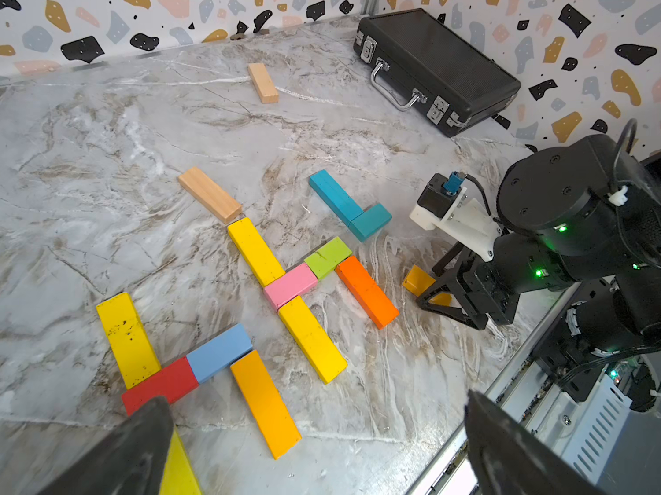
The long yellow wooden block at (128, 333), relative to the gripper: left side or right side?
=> left
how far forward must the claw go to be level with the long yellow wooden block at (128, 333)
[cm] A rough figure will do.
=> around 16 cm
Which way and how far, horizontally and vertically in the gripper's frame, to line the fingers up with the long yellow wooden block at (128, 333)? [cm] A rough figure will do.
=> left by 19 cm and down by 12 cm
